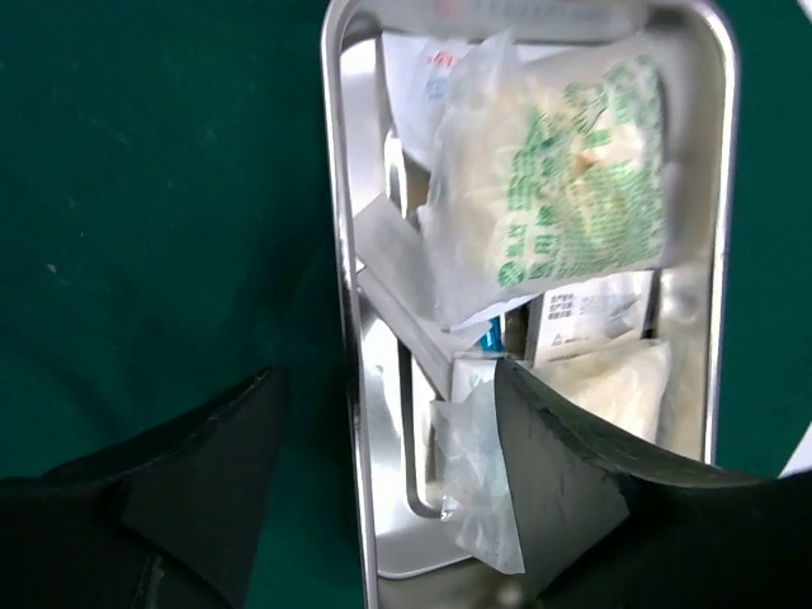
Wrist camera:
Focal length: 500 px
Question: Using pixel coordinates with the origin at the top-left corner, does the small printed sachet at <590, 317> have a smaller x value than the steel instrument at <411, 438>?
(A) no
(B) yes
Answer: A

Question: Treated as a south-up map, would the steel instrument at <411, 438> lie to the north of the small printed sachet at <590, 317>?
(A) yes
(B) no
Answer: A

Question: If the small printed sachet at <590, 317> slid steadily leftward across the picture while the steel instrument at <411, 438> stayed put, would their side-to-side gap shrink at first?
(A) no
(B) yes
Answer: B

